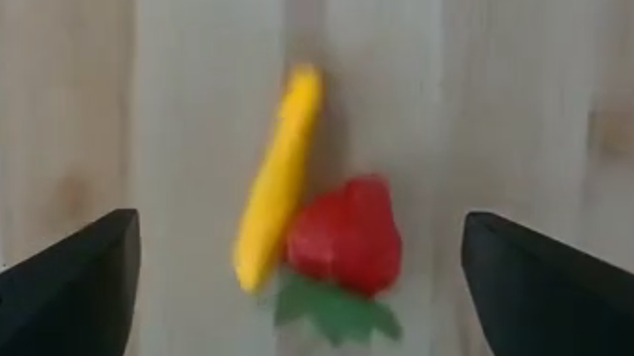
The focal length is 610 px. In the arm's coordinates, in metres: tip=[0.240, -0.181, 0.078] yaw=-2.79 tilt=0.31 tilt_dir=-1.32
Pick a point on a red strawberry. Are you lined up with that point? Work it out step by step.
Red strawberry: at (351, 237)
Spot straight below the gripper: (279, 188)
Gap right in the picture ≈ 0.019 m
Gap up in the picture ≈ -0.012 m
Picture right, in the arm's axes = (cos(yaw), sin(yaw)) = (cos(-2.79), sin(-2.79)) = (-0.939, -0.344)
Picture up, in the arm's axes = (-sin(yaw), cos(yaw)) = (0.344, -0.939)
Move = gap right × picture right + gap up × picture up = 0.019 × (-0.939, -0.344) + (-0.012) × (0.344, -0.939) = (-0.022, 0.005) m
Goal = tip + move = (0.240, -0.181) + (-0.022, 0.005) = (0.218, -0.176) m
Distance to move = √((-0.022)² + 0.005²) = 0.023 m
Lined up (within 0.02 m)? 0.023 ≥ 0.02, so no
